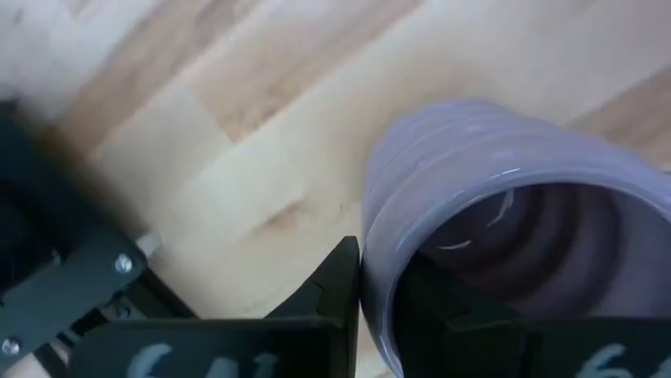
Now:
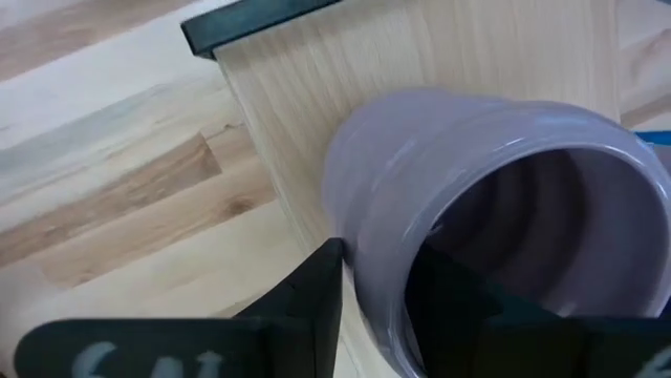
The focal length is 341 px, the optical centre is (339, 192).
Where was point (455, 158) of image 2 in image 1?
moved
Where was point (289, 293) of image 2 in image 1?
on the gripper
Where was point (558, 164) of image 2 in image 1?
moved
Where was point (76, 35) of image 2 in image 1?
out of view
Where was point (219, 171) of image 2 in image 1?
out of view
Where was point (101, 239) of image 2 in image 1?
[284, 16]
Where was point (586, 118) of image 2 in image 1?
moved
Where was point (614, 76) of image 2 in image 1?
out of view
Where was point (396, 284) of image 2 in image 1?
moved
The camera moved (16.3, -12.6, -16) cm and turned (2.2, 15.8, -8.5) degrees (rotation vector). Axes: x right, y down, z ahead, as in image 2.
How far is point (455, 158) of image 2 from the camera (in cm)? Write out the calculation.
Match in image 1: it moved, so can't triangulate
Estimated depth ≈ 8.2 cm
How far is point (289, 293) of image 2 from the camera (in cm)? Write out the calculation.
Match in image 1: it moves with the camera, so can't triangulate
Estimated depth ≈ 6.8 cm
